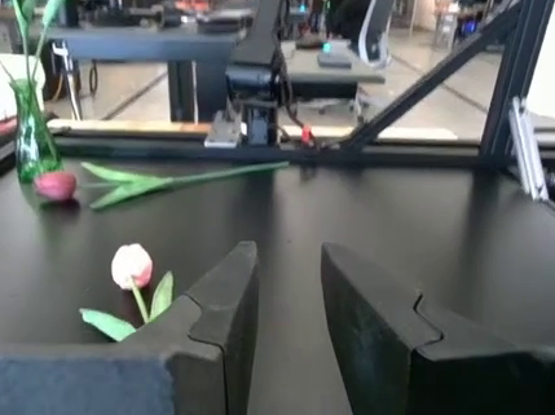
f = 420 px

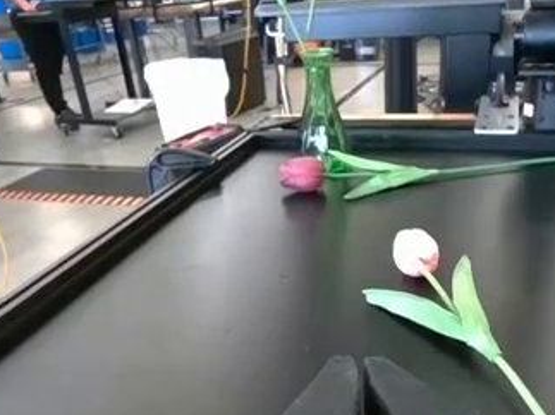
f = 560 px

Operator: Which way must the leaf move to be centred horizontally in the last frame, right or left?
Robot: left
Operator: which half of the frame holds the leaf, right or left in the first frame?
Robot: left
